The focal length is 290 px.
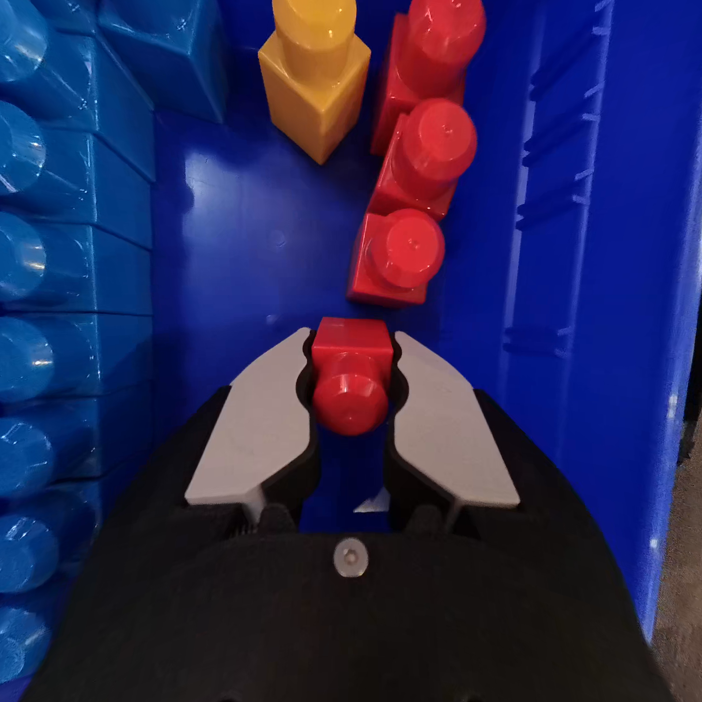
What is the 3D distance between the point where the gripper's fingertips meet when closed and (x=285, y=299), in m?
0.041

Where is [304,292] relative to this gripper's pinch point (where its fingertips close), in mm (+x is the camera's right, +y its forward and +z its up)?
(-25, 10, 23)

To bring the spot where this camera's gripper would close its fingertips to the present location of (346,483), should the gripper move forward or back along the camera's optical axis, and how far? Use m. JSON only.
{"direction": "forward", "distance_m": 0.021}

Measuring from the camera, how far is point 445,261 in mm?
161

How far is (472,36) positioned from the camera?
98 millimetres

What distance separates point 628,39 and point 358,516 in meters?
0.211

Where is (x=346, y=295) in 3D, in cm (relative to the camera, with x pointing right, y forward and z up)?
(-0.2, 15.0, 2.8)

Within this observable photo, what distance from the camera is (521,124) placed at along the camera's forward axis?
0.113 meters

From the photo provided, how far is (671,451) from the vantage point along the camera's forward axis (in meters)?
0.068

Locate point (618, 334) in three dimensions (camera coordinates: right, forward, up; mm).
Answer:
(71, 79, 4)

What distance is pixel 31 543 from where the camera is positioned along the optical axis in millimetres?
96

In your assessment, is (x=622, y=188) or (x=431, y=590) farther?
(x=622, y=188)

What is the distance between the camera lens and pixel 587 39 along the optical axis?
3.48 inches

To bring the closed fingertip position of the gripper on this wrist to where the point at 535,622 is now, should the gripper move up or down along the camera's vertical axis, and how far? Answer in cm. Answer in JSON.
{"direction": "down", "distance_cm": 4.8}

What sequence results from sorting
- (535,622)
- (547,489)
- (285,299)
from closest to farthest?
(535,622), (547,489), (285,299)

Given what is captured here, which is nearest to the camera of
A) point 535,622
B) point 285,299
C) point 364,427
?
point 535,622

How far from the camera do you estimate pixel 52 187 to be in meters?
0.095

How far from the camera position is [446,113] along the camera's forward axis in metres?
0.098

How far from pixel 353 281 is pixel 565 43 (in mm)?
103

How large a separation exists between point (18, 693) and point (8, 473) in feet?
0.290

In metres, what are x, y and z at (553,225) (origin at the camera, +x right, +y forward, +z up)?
(0.068, 0.099, 0.042)

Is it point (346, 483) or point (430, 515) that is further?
point (346, 483)

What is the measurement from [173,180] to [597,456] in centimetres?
20.1

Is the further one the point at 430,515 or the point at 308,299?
the point at 308,299

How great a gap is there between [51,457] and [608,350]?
17.3 centimetres

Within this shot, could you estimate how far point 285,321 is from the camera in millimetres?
155

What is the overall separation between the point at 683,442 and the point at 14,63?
1.762 metres
